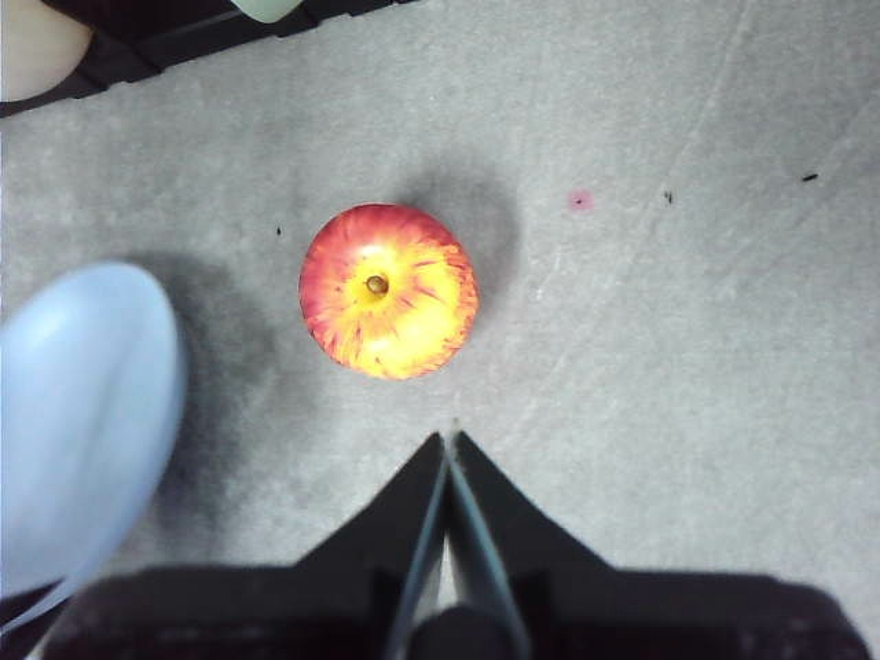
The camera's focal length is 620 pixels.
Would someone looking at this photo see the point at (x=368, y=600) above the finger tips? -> no
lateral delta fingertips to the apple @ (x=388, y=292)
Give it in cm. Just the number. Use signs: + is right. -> -2.5
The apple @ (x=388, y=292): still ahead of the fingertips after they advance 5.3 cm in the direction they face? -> yes
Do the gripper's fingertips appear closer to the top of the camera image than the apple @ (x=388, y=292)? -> no
